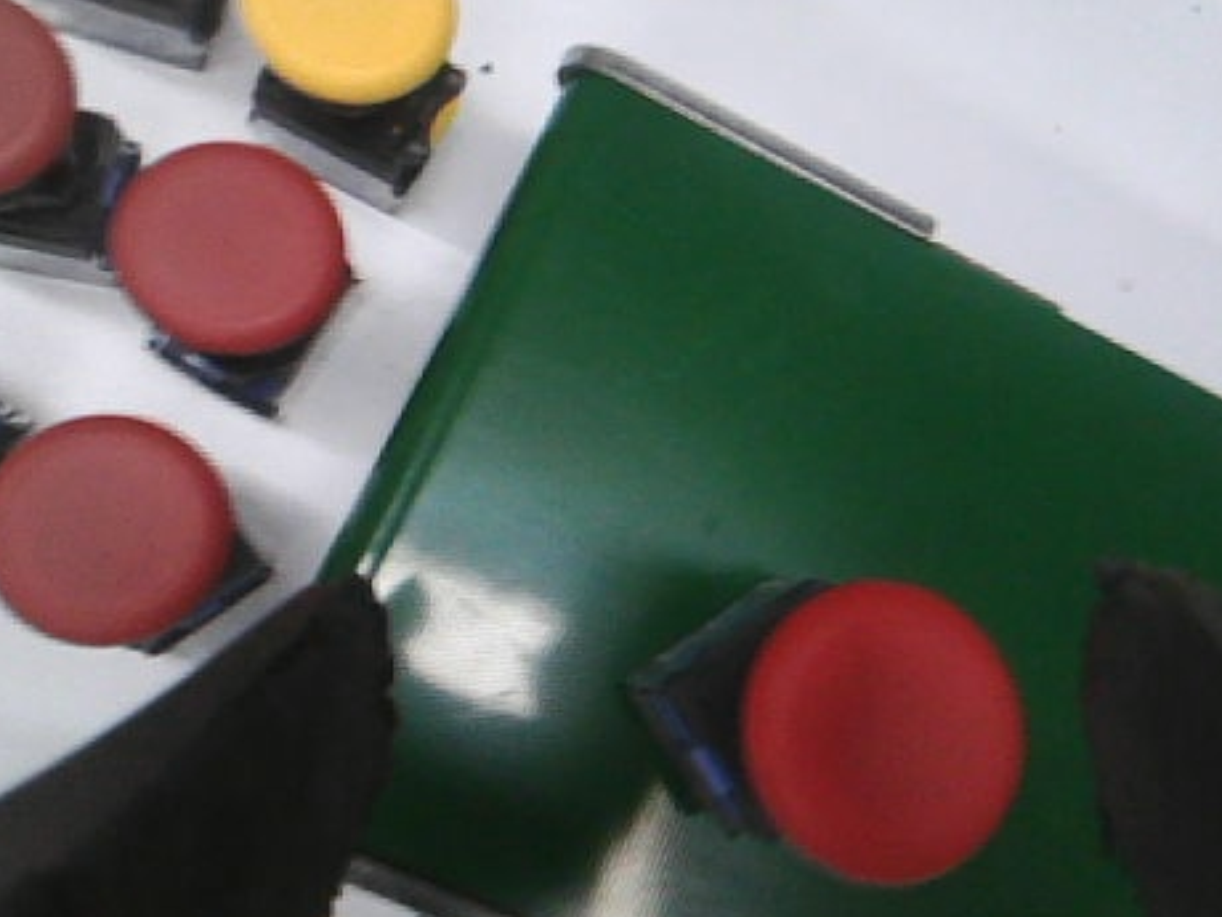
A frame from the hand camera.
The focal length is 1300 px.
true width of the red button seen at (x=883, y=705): 1.6 inches.
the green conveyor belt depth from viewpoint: 10.0 inches.
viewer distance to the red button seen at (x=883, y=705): 7.1 inches.
